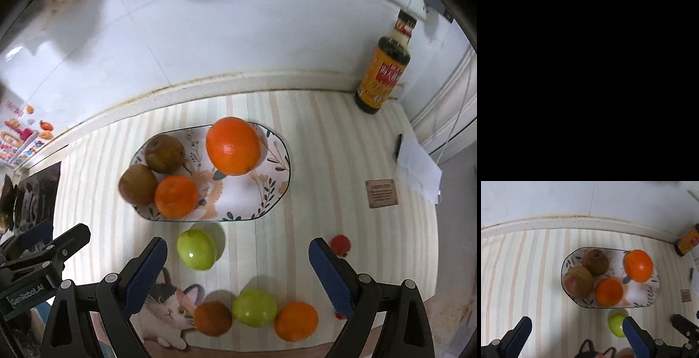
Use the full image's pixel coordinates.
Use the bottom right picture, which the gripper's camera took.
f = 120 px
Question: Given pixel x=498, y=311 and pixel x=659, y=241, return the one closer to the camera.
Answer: Pixel x=498, y=311

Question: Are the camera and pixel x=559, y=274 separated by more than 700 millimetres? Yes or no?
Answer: No

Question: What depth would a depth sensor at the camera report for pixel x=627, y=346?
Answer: 246 millimetres

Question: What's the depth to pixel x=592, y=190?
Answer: 253 millimetres

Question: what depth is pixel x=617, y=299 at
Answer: 244 millimetres

